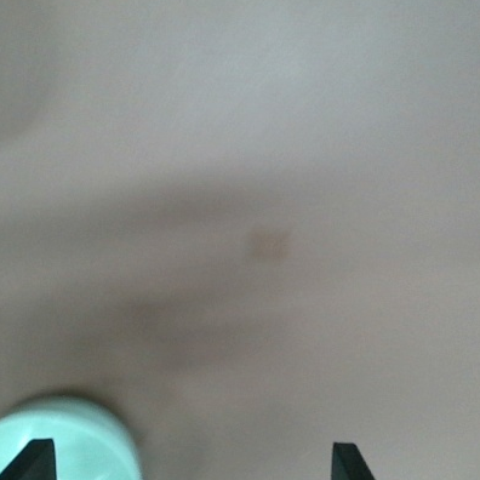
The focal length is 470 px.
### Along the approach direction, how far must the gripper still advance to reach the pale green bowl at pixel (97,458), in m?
About 0.203 m.

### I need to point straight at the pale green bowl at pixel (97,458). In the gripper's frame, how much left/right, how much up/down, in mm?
To line the gripper up with the pale green bowl at pixel (97,458) in its own frame, it should move 93 mm to the left and 109 mm down.

